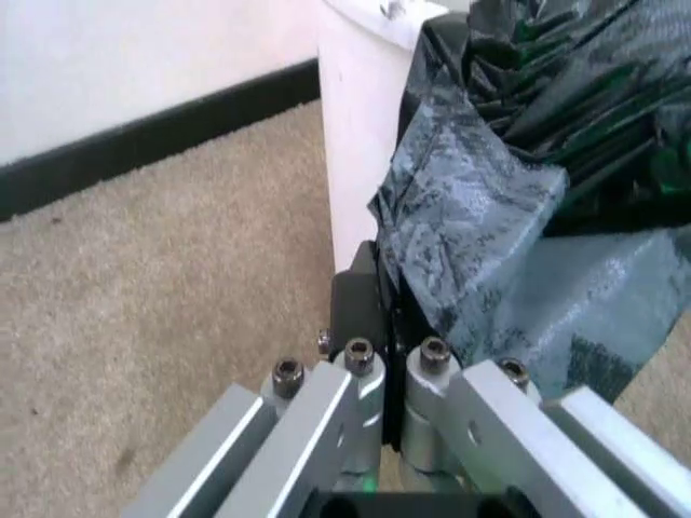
The spot at column 370, row 385 appears at a camera distance of 9 cm.
The additional distance from the camera to the spot at column 129, row 144, beyond the spot at column 146, row 412, is 15 cm.
The camera sees the spot at column 183, row 119 at a depth of 50 cm.
The range from the camera to the spot at column 109, row 77 is 43 cm.
